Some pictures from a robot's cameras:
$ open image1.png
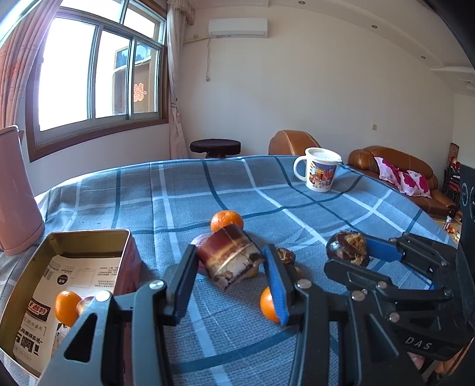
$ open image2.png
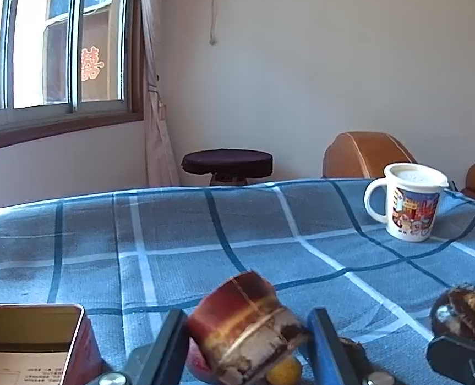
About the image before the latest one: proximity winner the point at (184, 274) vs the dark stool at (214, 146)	the point at (184, 274)
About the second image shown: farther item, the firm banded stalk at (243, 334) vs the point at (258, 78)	the point at (258, 78)
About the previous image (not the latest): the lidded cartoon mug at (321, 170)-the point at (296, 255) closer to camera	the point at (296, 255)
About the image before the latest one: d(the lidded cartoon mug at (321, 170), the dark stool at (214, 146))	1711mm
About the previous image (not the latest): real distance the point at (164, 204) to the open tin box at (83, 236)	175mm
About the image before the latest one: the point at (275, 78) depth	2098mm
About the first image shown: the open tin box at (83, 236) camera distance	179mm
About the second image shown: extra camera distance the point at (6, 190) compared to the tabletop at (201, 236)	745mm
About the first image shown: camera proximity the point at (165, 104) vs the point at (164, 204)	the point at (164, 204)
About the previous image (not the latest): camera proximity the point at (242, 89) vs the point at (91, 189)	the point at (91, 189)
